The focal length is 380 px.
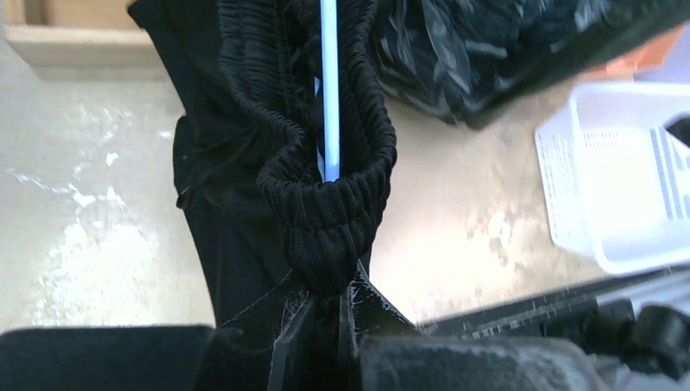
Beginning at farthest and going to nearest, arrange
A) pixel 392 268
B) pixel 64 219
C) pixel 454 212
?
1. pixel 454 212
2. pixel 392 268
3. pixel 64 219

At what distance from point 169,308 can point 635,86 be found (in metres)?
0.698

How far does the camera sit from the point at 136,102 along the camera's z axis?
0.415m

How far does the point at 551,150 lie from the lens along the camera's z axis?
0.569 metres

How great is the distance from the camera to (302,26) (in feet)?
0.460

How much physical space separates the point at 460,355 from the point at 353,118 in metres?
0.096

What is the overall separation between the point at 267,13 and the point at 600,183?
685 millimetres

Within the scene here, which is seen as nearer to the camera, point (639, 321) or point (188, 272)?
point (188, 272)

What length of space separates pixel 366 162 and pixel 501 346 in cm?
8.5

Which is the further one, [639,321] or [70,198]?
[639,321]

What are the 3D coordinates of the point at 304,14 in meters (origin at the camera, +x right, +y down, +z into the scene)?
(-0.015, -0.066, 0.139)

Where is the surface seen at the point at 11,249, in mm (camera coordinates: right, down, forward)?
(-316, 51, 363)

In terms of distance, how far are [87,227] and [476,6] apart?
16.15 inches

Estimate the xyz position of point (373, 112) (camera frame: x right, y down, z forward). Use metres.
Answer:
(0.009, -0.025, 0.115)

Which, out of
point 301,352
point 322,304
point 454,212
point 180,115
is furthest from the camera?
point 454,212

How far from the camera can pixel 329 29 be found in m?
0.111

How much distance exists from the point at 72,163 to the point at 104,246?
9.0 centimetres

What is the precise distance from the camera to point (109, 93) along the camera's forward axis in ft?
1.337

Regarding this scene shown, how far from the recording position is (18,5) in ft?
1.132

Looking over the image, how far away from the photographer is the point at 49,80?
391mm

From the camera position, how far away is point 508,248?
0.565 m

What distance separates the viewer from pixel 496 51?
291mm
